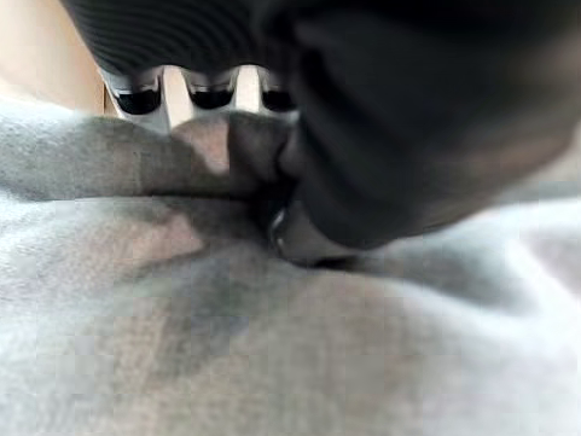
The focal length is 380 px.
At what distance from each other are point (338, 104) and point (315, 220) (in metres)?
0.030

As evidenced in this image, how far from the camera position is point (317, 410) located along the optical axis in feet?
0.296

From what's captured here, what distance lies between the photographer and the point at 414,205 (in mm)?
70

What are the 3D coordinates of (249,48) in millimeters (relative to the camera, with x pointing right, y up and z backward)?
(-8, 34, -79)

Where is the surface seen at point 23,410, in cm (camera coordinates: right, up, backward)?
(-5.8, -4.2, -7.8)

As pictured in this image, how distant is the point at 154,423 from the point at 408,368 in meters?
0.064

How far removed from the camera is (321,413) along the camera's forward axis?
9.0 centimetres

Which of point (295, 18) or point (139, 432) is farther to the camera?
point (139, 432)

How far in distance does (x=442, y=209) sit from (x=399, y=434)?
0.057 metres

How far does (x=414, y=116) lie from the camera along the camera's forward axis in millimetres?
54

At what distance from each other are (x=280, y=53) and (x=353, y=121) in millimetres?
21

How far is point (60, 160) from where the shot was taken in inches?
3.47

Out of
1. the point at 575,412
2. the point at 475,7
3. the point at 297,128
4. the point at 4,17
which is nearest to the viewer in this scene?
the point at 475,7

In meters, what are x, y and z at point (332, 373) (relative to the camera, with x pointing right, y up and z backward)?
(0.011, -0.040, -0.095)

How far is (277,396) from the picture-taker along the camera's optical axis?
0.090 meters

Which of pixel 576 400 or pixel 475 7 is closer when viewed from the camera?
pixel 475 7

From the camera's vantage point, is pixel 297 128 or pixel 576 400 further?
pixel 576 400

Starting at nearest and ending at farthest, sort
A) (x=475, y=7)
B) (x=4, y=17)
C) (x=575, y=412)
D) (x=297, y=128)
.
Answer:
(x=475, y=7) → (x=297, y=128) → (x=575, y=412) → (x=4, y=17)

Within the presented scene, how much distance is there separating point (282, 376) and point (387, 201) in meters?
0.053

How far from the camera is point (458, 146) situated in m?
0.056

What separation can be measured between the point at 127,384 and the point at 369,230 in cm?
6.6

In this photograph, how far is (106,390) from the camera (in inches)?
3.29

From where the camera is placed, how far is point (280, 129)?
0.093 m
